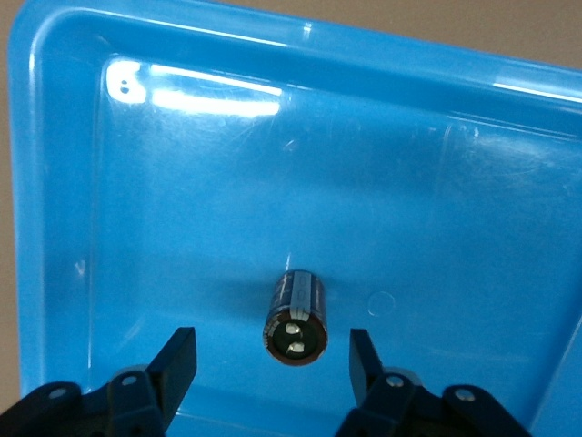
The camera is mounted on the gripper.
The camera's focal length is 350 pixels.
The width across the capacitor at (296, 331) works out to 2.7cm.
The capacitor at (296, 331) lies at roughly 16.3cm from the camera.
